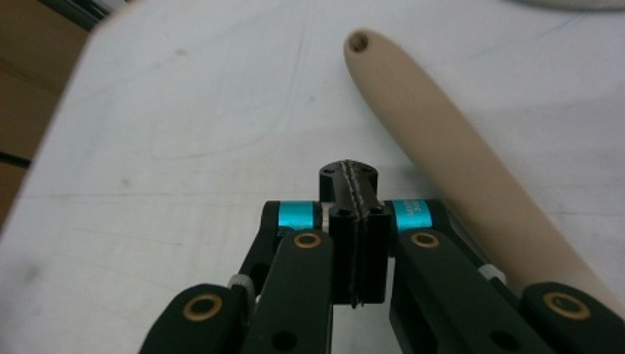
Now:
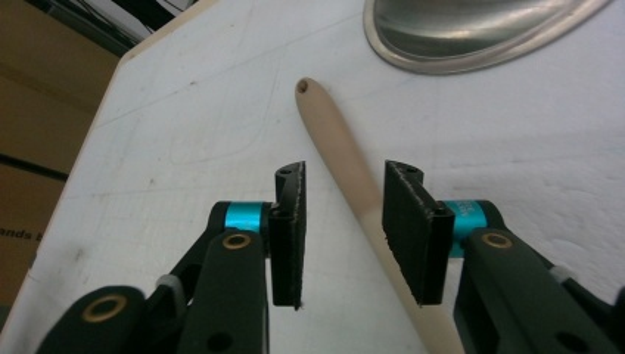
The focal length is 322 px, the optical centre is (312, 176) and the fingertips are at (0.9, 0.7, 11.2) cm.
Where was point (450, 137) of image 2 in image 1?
out of view
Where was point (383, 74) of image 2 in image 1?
[507, 18]
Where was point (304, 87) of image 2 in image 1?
[359, 44]
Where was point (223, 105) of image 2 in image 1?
[223, 78]
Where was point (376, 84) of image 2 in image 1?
[494, 36]
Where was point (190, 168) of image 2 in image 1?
[178, 166]
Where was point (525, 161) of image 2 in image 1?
out of view
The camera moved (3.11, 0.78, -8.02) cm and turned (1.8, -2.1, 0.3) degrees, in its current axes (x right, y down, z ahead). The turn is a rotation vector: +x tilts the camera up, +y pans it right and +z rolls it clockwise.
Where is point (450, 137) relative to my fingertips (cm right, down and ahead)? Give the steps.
Same point in image 1: out of view, so can't triangulate
Depth: about 15.6 cm
Right of the camera = (x - centre x) * depth / focal length = (450 - 312) * 15.6 / 322 = 6.7 cm
Down from the camera = (y - centre y) * depth / focal length = (137 - 176) * 15.6 / 322 = -1.9 cm
From the fingertips = (right, down, depth) - fingertips = (6.7, -1.9, 15.6) - (0.9, 0.7, 11.2) = (5.8, -2.6, 4.4) cm
Between the fingers? no
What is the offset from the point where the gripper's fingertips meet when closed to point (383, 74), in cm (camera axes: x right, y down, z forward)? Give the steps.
Same point in image 1: (507, 18)
Lens distortion: small
Without the rotation = (507, 18) rotated by (-1.8, 2.1, -0.3) degrees = (520, 26)
Parallax in x = 520 - 383 = 137 px
Pixels from centre = 520 - 312 = 208 px
Depth = (focal length * move right - pixels from centre * move ahead) / parallax = (322 * 3.11 - 208 * (-8.02)) / 137 = (1001.42 - (-1668.16)) / 137 = 2669.58 / 137 = 19.5 cm
Right of the camera = (x - centre x) * depth / focal length = (383 - 312) * 19.5 / 322 = 4.3 cm
Down from the camera = (y - centre y) * depth / focal length = (74 - 176) * 19.5 / 322 = -6.2 cm
From the fingertips = (right, down, depth) - fingertips = (4.3, -6.2, 19.5) - (0.9, 0.7, 11.2) = (3.4, -6.9, 8.3) cm
Between the fingers? no
